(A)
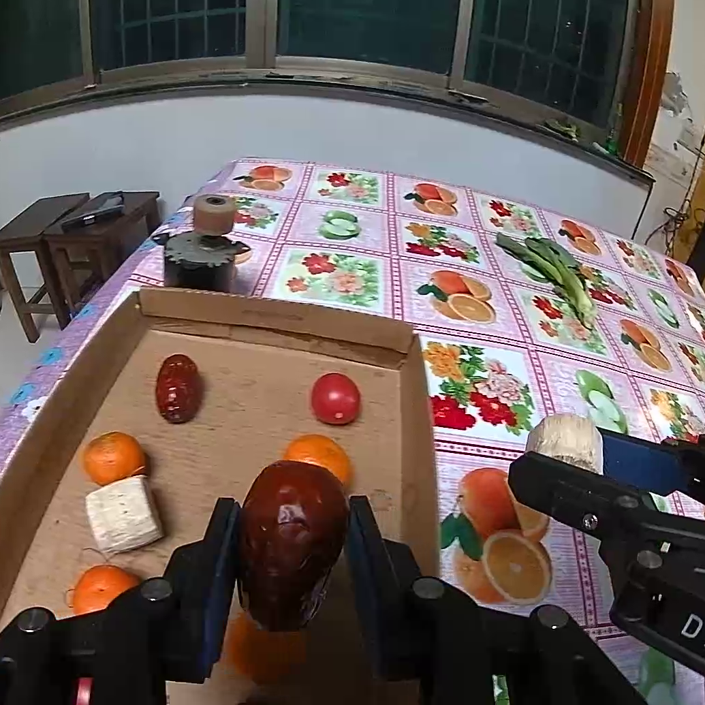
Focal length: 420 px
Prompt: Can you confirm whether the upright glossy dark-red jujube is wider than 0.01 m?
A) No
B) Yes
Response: B

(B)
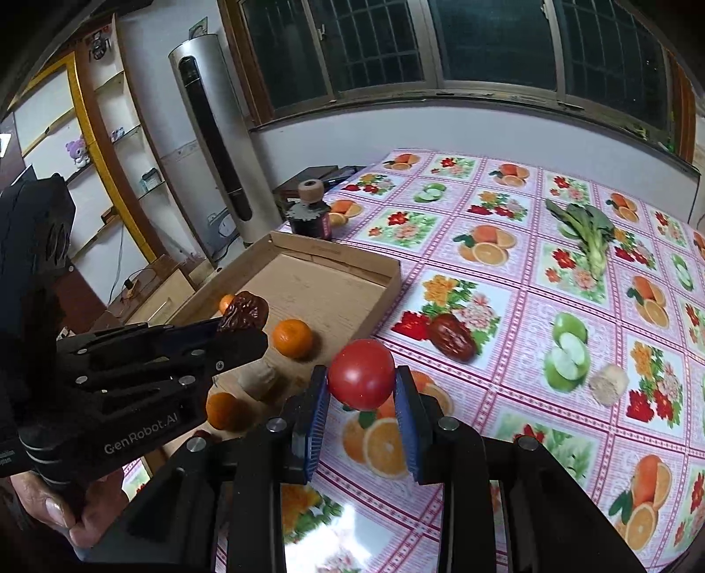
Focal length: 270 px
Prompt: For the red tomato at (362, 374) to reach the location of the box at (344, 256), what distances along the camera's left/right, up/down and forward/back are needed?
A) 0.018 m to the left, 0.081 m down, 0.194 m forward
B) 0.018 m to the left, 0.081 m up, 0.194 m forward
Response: B

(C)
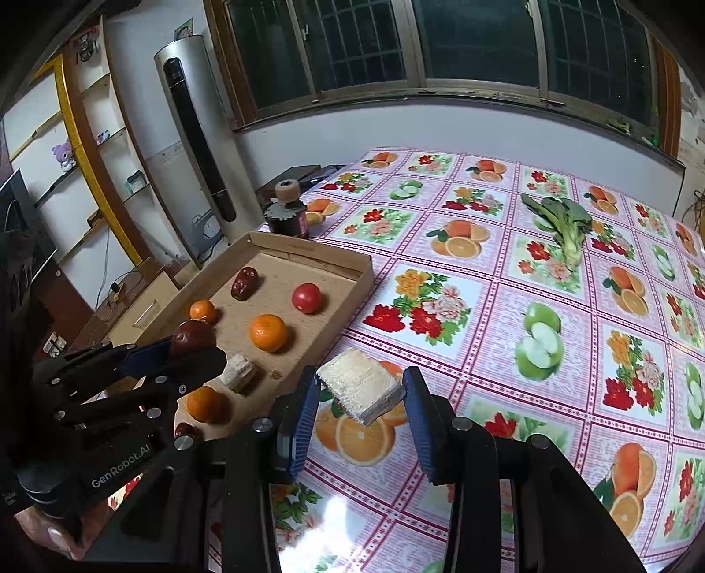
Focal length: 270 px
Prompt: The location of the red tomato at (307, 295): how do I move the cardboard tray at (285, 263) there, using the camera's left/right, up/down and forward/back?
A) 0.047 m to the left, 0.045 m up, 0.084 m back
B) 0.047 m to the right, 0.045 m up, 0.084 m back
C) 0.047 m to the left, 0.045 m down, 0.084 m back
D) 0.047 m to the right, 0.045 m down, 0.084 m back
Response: D

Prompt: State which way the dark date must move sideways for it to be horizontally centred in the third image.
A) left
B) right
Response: B

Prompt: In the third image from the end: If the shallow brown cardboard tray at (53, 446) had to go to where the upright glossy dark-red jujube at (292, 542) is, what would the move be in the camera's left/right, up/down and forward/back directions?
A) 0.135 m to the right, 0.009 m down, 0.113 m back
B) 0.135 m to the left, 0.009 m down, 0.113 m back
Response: A

